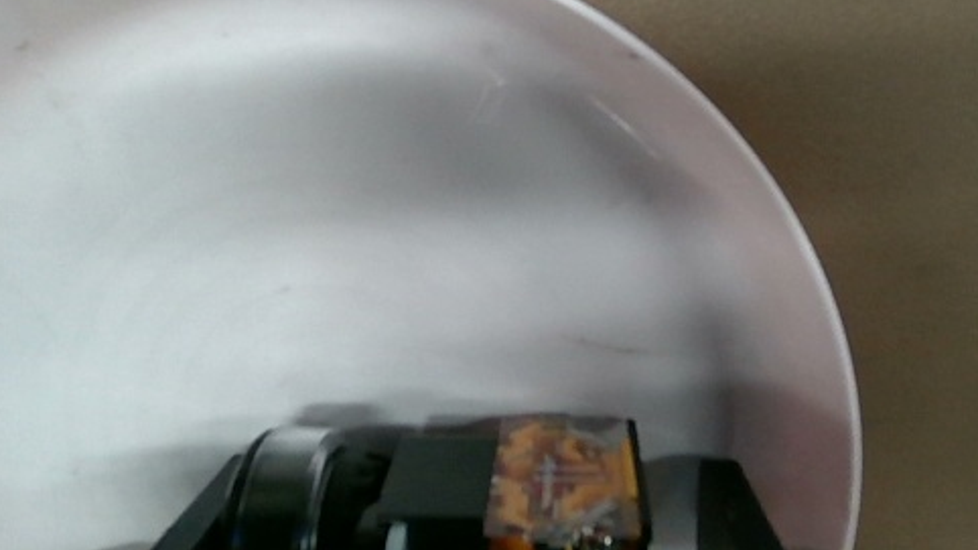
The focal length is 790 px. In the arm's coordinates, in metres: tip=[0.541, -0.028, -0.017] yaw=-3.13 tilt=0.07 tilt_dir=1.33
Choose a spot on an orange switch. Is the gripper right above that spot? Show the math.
Orange switch: at (550, 530)
Spot straight below the gripper: (492, 483)
Gap right in the picture ≈ 0.012 m
Gap up in the picture ≈ 0.021 m, ignoring height (the point only appears below the landing spot because of the viewpoint)
Picture right, in the arm's axes = (cos(yaw), sin(yaw)) = (cos(-3.13), sin(-3.13)) = (-1.000, -0.012)
Picture up, in the arm's axes = (-sin(yaw), cos(yaw)) = (0.012, -1.000)
Move = gap right × picture right + gap up × picture up = 0.012 × (-1.000, -0.012) + 0.021 × (0.012, -1.000) = (-0.012, -0.021) m
New position = tip + move = (0.541, -0.028) + (-0.012, -0.021) = (0.529, -0.049) m
Length of the move = √((-0.012)² + (-0.021)²) = 0.024 m
Lined up (within 0.02 m)? 0.024 ≥ 0.02, so no
